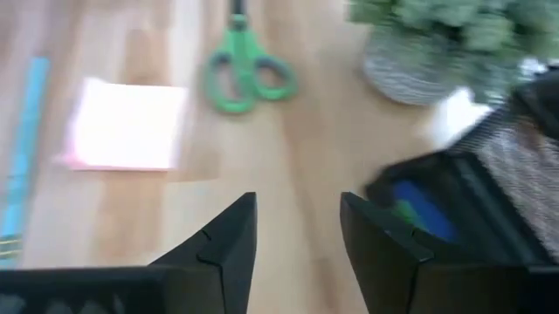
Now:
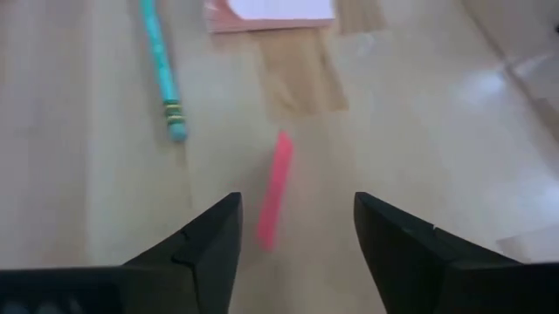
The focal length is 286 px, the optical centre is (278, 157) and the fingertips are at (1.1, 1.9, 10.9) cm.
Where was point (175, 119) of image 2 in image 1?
[9, 254]
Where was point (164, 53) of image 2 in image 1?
[23, 190]
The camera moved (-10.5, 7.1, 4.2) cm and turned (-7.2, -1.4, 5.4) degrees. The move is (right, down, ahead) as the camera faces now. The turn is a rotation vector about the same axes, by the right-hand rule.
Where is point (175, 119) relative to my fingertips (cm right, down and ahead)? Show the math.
In image 1: (9, 254)
Lens distortion: small
With the camera's turn undone = (9, 254) rotated by (7.2, 1.4, -5.4) degrees = (40, 237)
Shift in x = 40 − 175 = -135 px
Pixels from centre = 40 − 278 = -238 px
Depth = (focal length × move right − pixels from centre × move ahead) / shift = (286 × (-10.5) − (-238) × 4.2) / (-135) = (-3003 − (-999.6)) / (-135) = -2003.4 / (-135) = 14.8 cm
Right of the camera = (x − centre x) × depth / focal length = (175 − 278) × 14.8 / 286 = -5.3 cm
Down from the camera = (y − centre y) × depth / focal length = (119 − 157) × 14.8 / 286 = -2.0 cm
From the fingertips = (right, down, depth) − fingertips = (-5.3, -2.0, 14.8) − (1.1, 1.9, 10.9) = (-6.4, -3.9, 3.9) cm
Between the fingers? no
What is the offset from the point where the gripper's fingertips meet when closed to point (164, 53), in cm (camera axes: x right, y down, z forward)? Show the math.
In image 1: (23, 190)
Lens distortion: small
With the camera's turn undone = (23, 190) rotated by (7.2, 1.4, -5.4) degrees = (40, 176)
Shift in x = 40 − 164 = -124 px
Pixels from centre = 40 − 278 = -238 px
Depth = (focal length × move right − pixels from centre × move ahead) / shift = (286 × (-10.5) − (-238) × 4.2) / (-124) = (-3003 − (-999.6)) / (-124) = -2003.4 / (-124) = 16.2 cm
Right of the camera = (x − centre x) × depth / focal length = (164 − 278) × 16.2 / 286 = -6.5 cm
Down from the camera = (y − centre y) × depth / focal length = (53 − 157) × 16.2 / 286 = -5.9 cm
From the fingertips = (right, down, depth) − fingertips = (-6.5, -5.9, 16.2) − (1.1, 1.9, 10.9) = (-7.6, -7.8, 5.3) cm
Between the fingers? no
